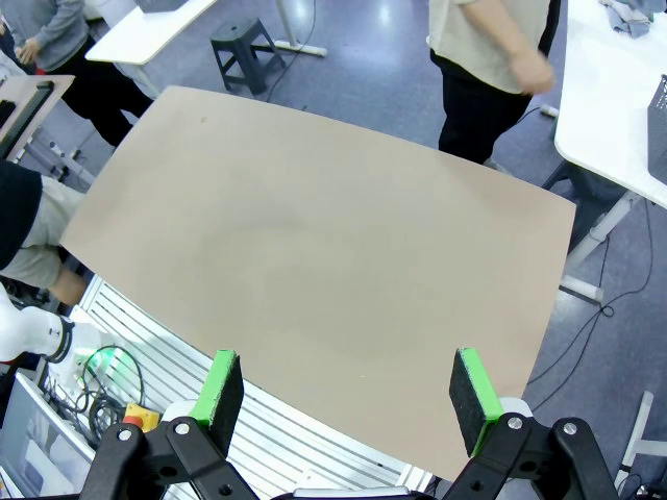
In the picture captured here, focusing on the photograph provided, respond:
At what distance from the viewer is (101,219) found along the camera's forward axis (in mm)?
883

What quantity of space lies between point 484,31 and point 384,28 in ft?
6.628

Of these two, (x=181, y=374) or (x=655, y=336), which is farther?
(x=655, y=336)

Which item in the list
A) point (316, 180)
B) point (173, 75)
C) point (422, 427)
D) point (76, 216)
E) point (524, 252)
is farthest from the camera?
point (173, 75)

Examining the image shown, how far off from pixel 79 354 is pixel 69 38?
4.912ft

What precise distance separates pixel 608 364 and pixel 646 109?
1.078 m

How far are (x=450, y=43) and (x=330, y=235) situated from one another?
1.733ft

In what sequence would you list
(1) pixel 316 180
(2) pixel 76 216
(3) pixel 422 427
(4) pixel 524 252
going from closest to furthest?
(3) pixel 422 427 < (4) pixel 524 252 < (1) pixel 316 180 < (2) pixel 76 216

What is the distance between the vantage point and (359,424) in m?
0.605

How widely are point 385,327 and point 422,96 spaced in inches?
68.69

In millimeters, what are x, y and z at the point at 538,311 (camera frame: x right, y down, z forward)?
(372, 100, 622)

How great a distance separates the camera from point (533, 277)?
647 millimetres

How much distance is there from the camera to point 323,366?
2.147ft

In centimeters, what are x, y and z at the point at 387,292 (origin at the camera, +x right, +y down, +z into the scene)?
(9.4, 6.3, 68.6)

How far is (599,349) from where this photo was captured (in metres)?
1.321

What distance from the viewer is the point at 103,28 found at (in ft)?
11.025

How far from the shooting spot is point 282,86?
7.268ft

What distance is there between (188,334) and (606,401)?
1.610 meters

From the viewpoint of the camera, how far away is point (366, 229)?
0.740 m

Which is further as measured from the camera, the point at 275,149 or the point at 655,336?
the point at 655,336

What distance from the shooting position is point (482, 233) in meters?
0.697

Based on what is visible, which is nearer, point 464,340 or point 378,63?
point 464,340

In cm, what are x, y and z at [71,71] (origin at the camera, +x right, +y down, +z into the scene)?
(-131.5, -92.7, 137.8)
